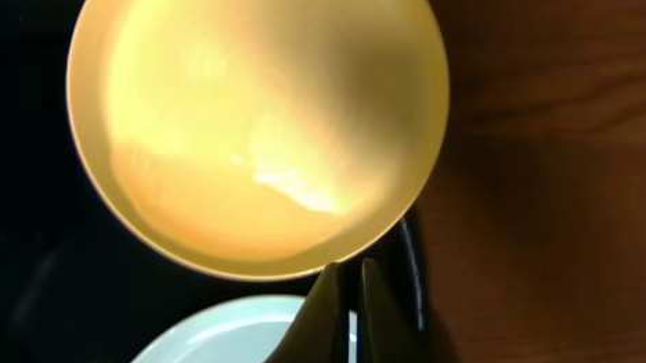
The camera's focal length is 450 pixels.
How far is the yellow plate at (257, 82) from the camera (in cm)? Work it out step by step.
Physical span ≈ 19.7 cm
Opposite edges: (82, 160), (432, 14)
Apparent span = √((432 − 82)² + (160 − 14)²) = 379 px
Depth = focal length × physical span / apparent span = 450 × 19.7 / 379 = 23.4 cm
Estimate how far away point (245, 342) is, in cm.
22.9
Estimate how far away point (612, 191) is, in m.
0.288
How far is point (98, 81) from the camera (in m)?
0.228
